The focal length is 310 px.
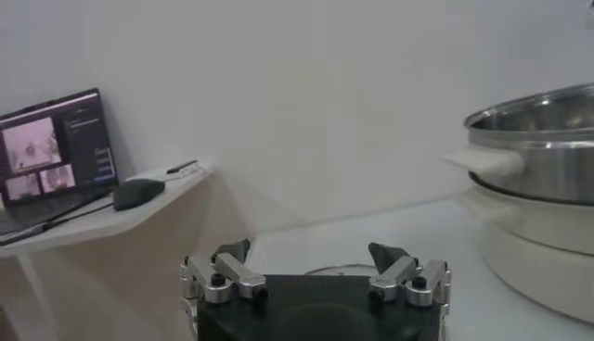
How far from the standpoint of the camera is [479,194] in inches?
15.34

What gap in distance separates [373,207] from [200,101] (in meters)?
0.49

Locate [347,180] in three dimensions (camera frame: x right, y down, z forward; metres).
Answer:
(0.117, 0.020, 0.729)

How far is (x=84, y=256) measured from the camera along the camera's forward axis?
90.0cm

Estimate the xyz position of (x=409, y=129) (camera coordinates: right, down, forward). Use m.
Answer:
(0.249, -0.095, 0.682)

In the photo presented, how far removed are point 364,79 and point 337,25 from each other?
12.7 centimetres

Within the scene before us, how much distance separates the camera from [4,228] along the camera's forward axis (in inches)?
22.24

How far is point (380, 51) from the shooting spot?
65.1cm

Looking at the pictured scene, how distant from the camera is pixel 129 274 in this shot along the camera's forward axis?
89.1cm

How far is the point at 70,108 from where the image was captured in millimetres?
774

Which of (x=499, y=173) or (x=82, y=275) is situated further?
(x=82, y=275)

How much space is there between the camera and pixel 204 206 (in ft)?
2.63

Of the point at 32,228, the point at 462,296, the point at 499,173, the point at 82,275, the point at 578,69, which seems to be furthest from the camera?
the point at 82,275

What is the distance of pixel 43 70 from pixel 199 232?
1.896 feet

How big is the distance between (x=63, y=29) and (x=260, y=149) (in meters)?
0.57

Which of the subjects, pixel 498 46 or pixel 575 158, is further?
pixel 498 46

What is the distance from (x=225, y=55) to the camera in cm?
70.2

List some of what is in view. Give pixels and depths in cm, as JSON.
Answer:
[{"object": "steamer", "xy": [543, 139], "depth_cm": 29.1}]
